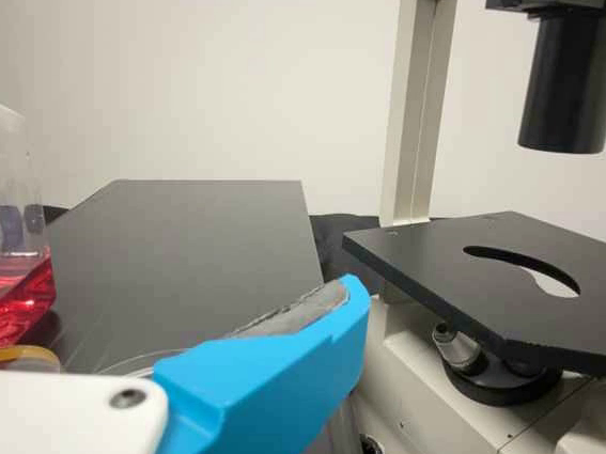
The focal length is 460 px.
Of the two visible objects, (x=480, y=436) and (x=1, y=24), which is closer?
(x=480, y=436)

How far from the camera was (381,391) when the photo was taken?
37.2 cm

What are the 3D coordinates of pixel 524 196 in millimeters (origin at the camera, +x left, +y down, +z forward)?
(-476, -67, 1013)

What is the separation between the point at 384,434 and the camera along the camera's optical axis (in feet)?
1.197

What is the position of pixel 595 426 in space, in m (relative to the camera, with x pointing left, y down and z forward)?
(-0.148, 0.101, 0.239)

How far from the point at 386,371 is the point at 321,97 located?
2.223ft

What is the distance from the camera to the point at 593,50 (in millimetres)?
242

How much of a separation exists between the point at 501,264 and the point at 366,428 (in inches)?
7.01

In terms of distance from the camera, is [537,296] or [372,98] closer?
[537,296]

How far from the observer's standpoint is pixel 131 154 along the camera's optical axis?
954mm

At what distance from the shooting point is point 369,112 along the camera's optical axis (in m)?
0.941

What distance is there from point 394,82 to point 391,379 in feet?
0.759

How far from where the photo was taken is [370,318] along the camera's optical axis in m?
0.375

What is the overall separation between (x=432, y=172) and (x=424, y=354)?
0.149 m

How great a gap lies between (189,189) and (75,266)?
22.9cm

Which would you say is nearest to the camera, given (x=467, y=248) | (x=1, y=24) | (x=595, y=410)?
(x=595, y=410)

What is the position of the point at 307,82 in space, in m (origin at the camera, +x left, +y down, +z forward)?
(-0.008, -0.285, 0.919)

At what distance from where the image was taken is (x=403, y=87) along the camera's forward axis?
36.4cm

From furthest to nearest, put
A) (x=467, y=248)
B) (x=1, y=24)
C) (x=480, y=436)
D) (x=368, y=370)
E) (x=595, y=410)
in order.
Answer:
1. (x=1, y=24)
2. (x=368, y=370)
3. (x=467, y=248)
4. (x=480, y=436)
5. (x=595, y=410)

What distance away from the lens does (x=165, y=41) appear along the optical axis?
88.7 cm

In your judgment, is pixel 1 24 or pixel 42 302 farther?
pixel 1 24

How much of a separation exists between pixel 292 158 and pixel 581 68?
0.742 metres

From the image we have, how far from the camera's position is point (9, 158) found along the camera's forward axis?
23.0 centimetres
